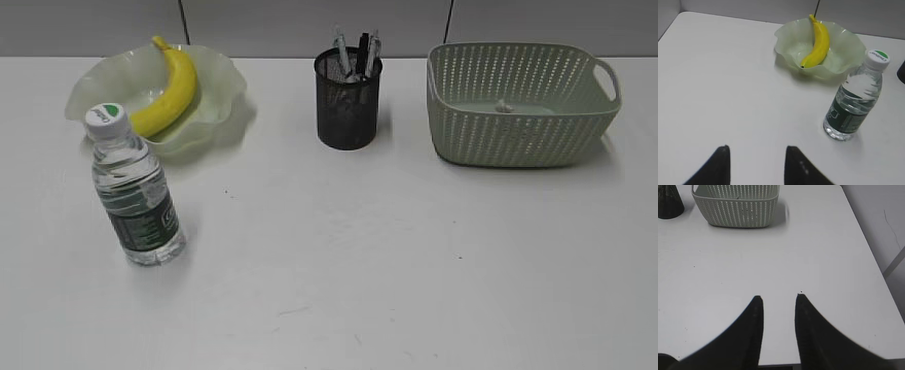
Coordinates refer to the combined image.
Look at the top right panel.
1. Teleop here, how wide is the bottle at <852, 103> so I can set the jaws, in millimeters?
58 millimeters.
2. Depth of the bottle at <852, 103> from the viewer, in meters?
0.366 meters.
